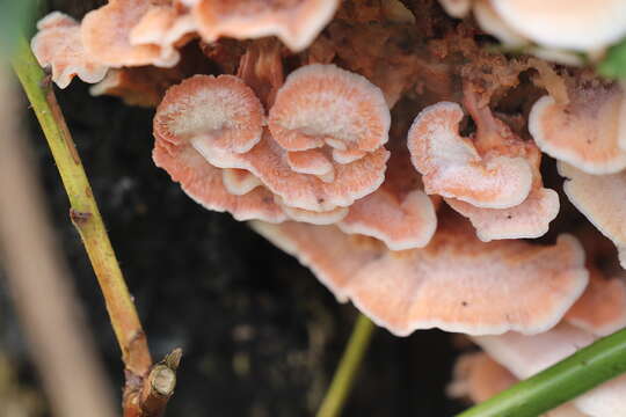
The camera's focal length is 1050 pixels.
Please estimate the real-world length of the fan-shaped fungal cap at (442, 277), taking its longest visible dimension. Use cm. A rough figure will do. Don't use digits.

Six centimetres.

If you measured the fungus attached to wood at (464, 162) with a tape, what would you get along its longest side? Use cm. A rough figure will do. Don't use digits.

Two centimetres.

